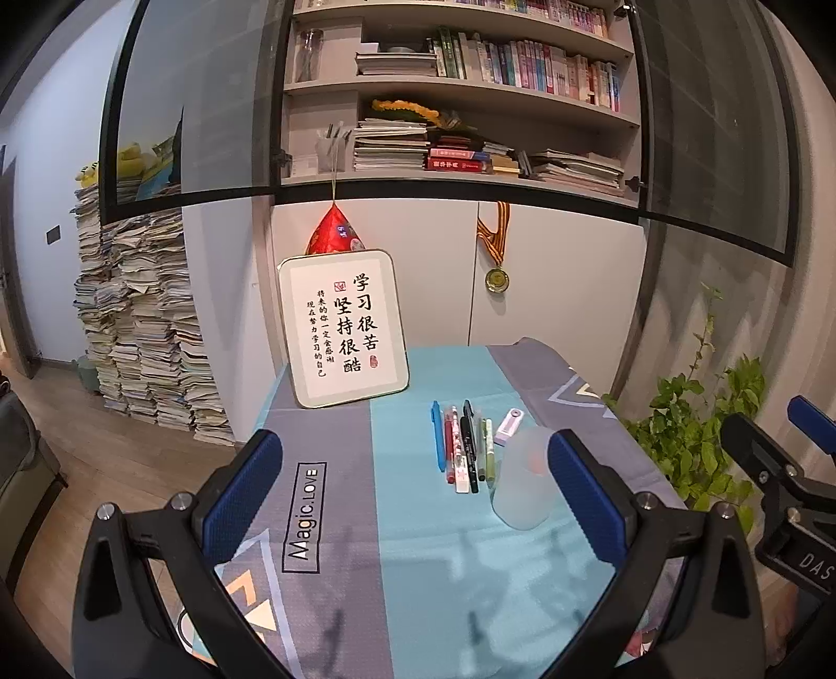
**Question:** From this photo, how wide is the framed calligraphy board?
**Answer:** Something like 0.190m.

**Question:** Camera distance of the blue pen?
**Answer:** 0.435m or so.

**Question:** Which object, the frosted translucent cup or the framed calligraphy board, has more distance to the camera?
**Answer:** The framed calligraphy board is further away.

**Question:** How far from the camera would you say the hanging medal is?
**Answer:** That's 0.783m.

